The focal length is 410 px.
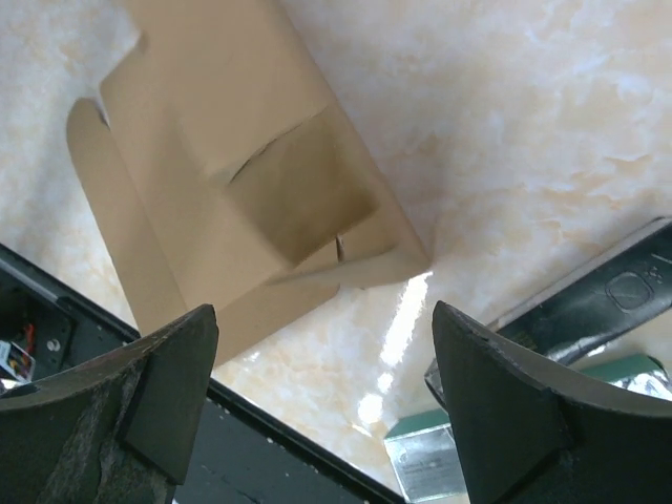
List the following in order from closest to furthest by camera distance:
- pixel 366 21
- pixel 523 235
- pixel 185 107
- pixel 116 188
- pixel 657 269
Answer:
pixel 185 107 → pixel 657 269 → pixel 523 235 → pixel 366 21 → pixel 116 188

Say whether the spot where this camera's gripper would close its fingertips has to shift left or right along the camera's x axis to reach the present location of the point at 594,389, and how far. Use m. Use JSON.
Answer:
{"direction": "right", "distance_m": 0.053}

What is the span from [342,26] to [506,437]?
37.1cm

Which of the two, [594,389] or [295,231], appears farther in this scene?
[295,231]

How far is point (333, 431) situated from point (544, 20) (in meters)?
0.372

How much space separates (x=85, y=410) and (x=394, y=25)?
14.52 inches

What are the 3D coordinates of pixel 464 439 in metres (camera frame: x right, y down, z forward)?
(0.036, 0.052, 0.116)

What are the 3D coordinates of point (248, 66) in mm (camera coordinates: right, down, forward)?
(-39, -85, 184)

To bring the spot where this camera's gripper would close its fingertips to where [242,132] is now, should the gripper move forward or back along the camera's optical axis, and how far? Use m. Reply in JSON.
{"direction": "forward", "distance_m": 0.029}

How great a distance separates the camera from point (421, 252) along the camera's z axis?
0.322 m

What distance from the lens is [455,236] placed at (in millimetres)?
326

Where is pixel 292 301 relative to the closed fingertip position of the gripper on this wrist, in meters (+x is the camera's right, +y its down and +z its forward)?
(-0.035, 0.021, 0.221)

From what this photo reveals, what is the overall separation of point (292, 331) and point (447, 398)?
261mm

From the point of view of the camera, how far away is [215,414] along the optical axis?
0.408m

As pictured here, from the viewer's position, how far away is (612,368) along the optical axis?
271 mm

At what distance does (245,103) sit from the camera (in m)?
0.181

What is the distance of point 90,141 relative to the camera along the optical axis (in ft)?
1.588

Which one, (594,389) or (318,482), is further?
(318,482)

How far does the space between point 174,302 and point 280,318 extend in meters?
0.135

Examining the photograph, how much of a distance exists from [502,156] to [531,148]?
0.069 ft

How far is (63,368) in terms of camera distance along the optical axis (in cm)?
49.0

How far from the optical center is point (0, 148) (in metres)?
0.555

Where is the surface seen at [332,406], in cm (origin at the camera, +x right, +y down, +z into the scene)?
(-0.3, 13.4, 36.3)

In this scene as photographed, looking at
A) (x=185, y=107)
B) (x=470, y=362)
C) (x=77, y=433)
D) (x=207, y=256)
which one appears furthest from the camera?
(x=207, y=256)

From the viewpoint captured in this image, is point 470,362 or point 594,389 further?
point 470,362

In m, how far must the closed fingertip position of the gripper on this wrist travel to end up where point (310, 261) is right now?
0.065

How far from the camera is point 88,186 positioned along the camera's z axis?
1.589ft
